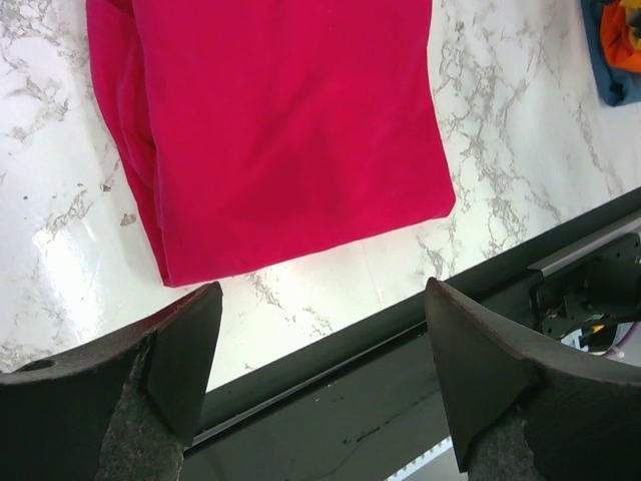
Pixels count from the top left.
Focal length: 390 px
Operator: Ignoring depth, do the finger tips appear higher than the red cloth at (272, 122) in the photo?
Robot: no
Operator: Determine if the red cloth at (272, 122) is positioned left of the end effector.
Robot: yes
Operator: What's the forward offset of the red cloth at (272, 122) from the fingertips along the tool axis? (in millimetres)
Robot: 160mm
